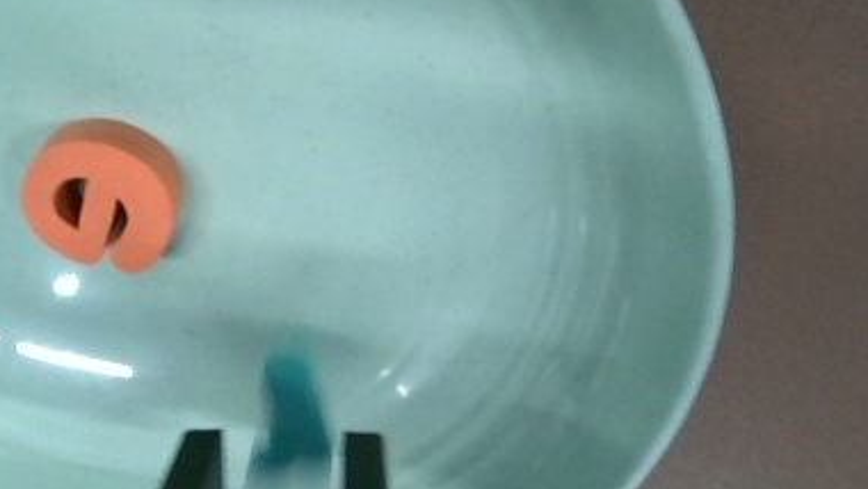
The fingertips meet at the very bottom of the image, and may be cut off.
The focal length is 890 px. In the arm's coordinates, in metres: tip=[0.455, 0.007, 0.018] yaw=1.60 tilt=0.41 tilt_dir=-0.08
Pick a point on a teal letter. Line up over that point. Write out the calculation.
Teal letter: pixel (291, 414)
Going straight down, the gripper lands at: (295, 423)
Gap right in the image ≈ 0.000 m
Gap up in the image ≈ 0.002 m
Image right, in the arm's axes = (cos(yaw), sin(yaw)) = (cos(1.60), sin(1.60)) = (-0.029, 1.000)
Image up, in the arm's axes = (-sin(yaw), cos(yaw)) = (-1.000, -0.029)
Move = gap right × image right + gap up × image up = 0.000 × (-0.029, 1.000) + 0.002 × (-1.000, -0.029) = (-0.002, 0.000) m
Goal = tip + move = (0.455, 0.007) + (-0.002, 0.000) = (0.453, 0.007) m
Length of the move = √((-0.002)² + 0.000²) = 0.002 m
Lined up already (within 0.02 m)? 0.002 < 0.02, so yes
